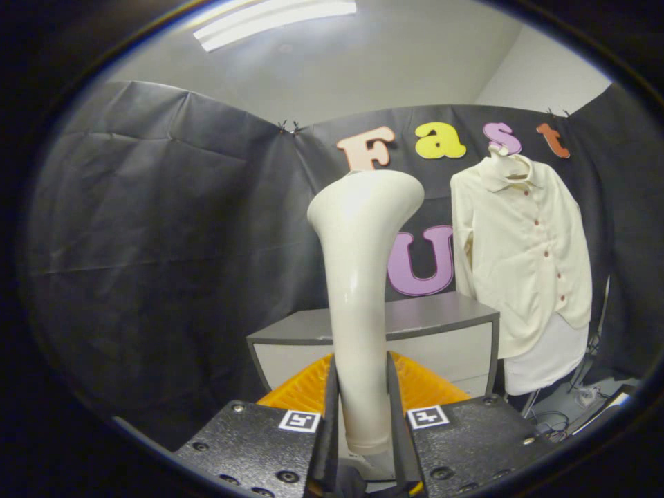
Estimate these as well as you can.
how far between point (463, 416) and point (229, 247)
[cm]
about 69.5 cm

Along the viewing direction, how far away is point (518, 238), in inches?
about 17.1 in

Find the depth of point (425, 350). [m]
about 0.338 m

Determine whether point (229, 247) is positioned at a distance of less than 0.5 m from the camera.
no

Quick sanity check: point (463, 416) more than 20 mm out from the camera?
yes

